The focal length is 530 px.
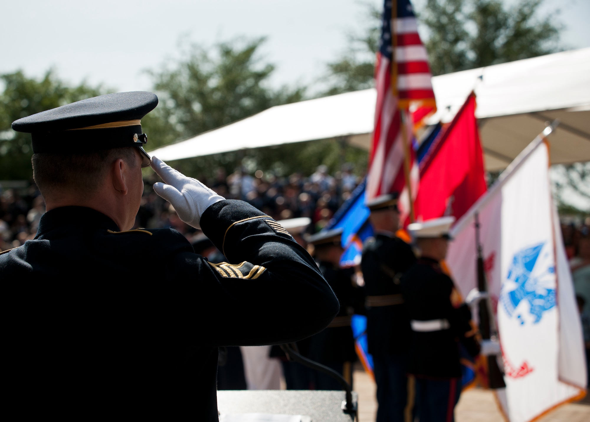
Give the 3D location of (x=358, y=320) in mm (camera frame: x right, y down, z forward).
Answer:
(684, 1174, 5684)

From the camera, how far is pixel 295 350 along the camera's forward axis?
173 cm

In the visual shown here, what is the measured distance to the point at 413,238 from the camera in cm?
449

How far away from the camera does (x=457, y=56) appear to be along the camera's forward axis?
18469mm

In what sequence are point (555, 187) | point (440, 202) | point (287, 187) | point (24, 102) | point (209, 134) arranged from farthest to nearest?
point (24, 102) → point (555, 187) → point (287, 187) → point (209, 134) → point (440, 202)

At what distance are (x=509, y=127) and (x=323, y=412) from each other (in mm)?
6669

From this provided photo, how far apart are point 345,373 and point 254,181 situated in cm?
991

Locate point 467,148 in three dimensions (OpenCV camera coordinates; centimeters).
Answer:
(162, -58, 496)

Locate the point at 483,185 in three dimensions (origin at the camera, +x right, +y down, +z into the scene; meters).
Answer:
(1.76, -0.24, 4.93)

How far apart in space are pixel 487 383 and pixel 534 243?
3.55 feet

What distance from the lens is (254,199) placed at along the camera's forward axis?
42.0 feet

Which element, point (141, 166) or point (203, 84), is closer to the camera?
point (141, 166)

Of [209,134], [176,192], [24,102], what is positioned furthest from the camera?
[24,102]

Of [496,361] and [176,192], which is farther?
[496,361]

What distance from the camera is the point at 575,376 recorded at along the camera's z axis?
3.65 meters

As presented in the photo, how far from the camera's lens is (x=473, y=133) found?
4.95 m

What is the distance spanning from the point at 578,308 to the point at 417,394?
92.9 inches

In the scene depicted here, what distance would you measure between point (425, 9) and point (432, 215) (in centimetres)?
1564

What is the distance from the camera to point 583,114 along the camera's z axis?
5.61m

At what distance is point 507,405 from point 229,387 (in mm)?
2259

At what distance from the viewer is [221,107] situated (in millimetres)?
26562

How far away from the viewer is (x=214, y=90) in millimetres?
26547

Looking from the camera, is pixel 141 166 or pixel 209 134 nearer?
pixel 141 166
